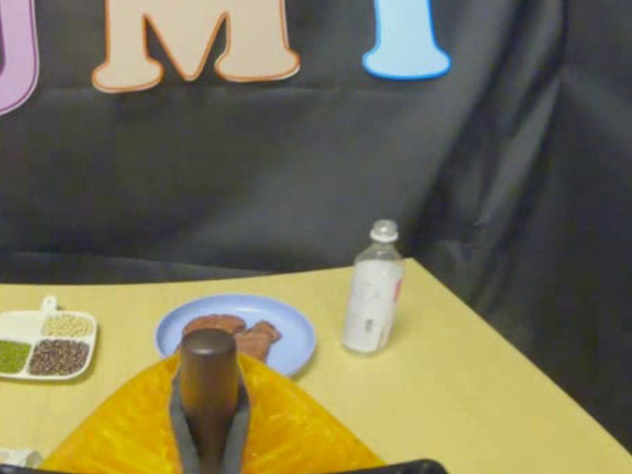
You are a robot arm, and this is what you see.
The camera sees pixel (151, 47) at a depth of 641 mm.
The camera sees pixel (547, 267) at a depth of 955 mm.
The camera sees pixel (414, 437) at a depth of 420 mm.
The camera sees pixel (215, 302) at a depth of 607 mm.
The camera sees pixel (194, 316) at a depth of 587 mm.
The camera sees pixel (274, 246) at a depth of 827 mm.
